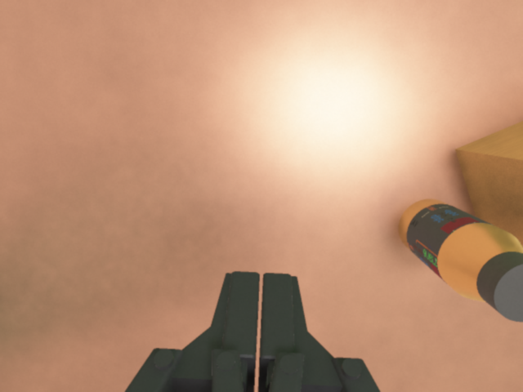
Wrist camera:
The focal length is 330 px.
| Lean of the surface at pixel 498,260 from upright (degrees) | 1 degree |
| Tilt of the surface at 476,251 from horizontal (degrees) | 67 degrees |
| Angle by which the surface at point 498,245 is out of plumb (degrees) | 23 degrees |
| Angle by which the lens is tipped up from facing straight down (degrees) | 13 degrees |
